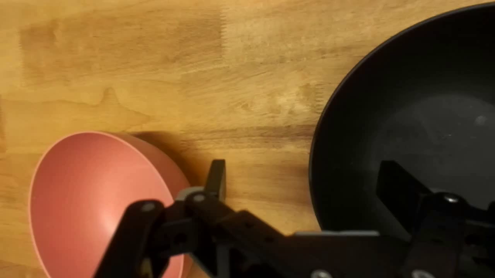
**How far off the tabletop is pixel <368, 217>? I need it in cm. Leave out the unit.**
1.9

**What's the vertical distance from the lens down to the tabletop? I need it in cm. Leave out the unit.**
23.8

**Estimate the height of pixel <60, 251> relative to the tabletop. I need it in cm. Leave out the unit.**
5.1

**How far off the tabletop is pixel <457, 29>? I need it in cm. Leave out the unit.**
5.2

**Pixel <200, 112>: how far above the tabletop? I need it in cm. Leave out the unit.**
0.0

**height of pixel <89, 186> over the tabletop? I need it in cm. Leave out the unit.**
2.2

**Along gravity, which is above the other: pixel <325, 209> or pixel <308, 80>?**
pixel <325, 209>

